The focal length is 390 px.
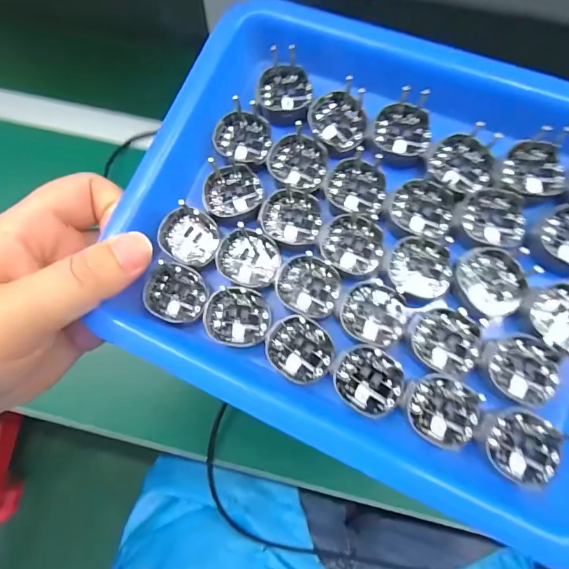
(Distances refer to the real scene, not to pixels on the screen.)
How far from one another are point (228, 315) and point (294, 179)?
70 millimetres

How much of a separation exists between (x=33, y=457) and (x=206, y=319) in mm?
1071

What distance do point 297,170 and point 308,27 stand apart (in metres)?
0.067

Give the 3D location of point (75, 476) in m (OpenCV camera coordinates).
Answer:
(-0.512, 0.471, 0.971)

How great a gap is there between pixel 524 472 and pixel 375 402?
0.189 feet

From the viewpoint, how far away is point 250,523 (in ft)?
1.267

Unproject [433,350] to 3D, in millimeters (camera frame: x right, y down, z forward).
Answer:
(61, 27, 162)

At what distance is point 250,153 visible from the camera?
189 millimetres

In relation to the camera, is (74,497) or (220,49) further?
(74,497)

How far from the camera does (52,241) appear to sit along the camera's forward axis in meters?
0.169

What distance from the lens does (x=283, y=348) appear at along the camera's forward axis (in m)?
0.168

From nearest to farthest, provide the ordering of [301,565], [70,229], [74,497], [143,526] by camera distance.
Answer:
[70,229]
[301,565]
[143,526]
[74,497]

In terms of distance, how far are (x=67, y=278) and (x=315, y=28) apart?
0.157 m

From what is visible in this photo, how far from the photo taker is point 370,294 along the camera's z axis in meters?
0.170

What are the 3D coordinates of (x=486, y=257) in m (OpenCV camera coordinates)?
(0.086, -0.012, 0.168)

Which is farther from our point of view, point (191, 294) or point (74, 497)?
point (74, 497)

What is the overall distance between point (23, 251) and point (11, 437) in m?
0.937

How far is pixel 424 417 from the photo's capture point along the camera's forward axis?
0.156 metres

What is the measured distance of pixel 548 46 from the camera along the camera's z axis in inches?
25.64

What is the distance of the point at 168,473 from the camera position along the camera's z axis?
0.438m

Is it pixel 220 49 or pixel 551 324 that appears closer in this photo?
pixel 551 324

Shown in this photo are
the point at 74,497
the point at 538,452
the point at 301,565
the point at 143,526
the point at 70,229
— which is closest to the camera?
the point at 538,452

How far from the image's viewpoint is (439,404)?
0.514 feet
